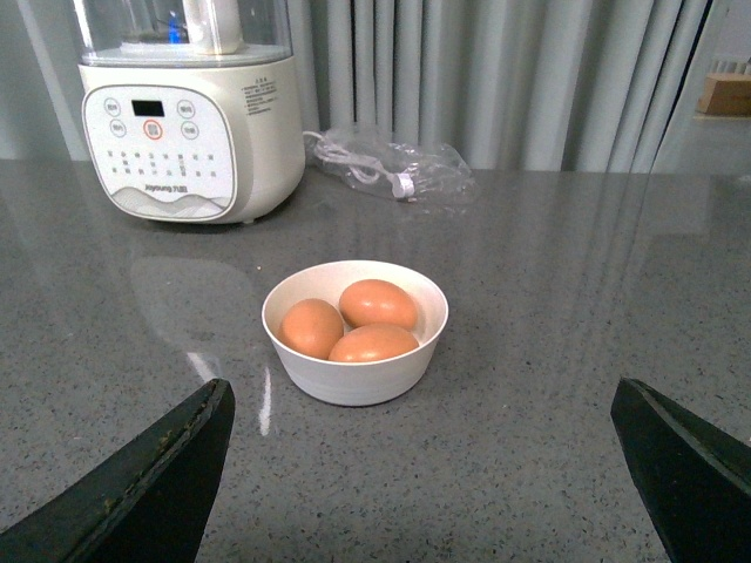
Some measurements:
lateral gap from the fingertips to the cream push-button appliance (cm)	17.9 left
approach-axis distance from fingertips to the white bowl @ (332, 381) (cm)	12.7
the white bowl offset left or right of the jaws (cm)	3.3 left
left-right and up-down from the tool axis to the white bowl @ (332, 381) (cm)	3.3 left, 10.9 down
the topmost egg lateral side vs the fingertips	left
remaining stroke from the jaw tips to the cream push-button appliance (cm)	37.3
